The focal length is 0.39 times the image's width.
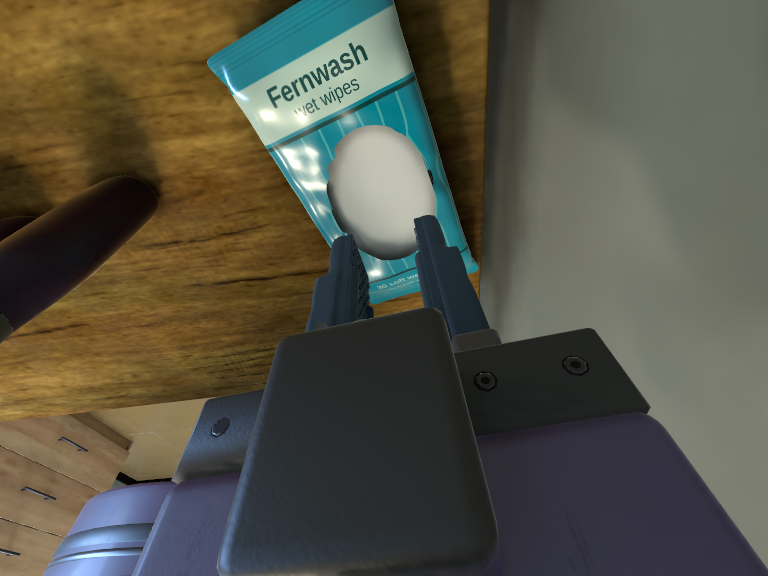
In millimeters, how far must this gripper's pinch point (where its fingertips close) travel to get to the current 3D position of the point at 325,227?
81

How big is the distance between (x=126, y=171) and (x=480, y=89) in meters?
0.246

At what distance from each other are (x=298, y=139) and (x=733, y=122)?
0.176 meters

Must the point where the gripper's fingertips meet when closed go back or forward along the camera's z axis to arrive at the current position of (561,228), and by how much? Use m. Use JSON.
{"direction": "forward", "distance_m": 0.030}

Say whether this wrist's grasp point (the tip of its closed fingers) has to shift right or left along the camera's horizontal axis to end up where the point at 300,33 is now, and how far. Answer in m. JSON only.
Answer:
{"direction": "left", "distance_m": 0.043}

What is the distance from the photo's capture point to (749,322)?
89mm

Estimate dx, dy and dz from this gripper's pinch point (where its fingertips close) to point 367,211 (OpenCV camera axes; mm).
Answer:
(-14, -35, 68)

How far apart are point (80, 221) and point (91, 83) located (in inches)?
3.38

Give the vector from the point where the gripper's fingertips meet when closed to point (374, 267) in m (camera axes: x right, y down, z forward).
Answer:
(-0.010, 0.003, 0.088)

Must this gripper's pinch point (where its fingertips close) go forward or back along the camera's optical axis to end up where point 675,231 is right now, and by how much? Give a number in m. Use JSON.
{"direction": "back", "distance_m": 0.049}

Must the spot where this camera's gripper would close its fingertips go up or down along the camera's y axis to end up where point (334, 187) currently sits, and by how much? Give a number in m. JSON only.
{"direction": "up", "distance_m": 0.047}

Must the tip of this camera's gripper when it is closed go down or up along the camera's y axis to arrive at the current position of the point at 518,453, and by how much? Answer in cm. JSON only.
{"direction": "down", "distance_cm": 4.7}

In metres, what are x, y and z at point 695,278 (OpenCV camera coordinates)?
(0.100, -0.003, 0.103)

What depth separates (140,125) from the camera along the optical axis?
0.208m

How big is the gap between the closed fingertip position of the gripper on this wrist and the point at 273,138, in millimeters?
96

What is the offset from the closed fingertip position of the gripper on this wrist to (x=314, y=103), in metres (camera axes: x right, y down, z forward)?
(-0.040, -0.079, 0.013)

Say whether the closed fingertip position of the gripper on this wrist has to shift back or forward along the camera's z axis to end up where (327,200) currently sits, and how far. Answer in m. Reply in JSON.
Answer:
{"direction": "forward", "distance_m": 0.050}

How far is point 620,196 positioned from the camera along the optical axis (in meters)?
0.133

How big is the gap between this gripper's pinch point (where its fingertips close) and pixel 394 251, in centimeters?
9.2

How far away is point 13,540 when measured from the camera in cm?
144.3
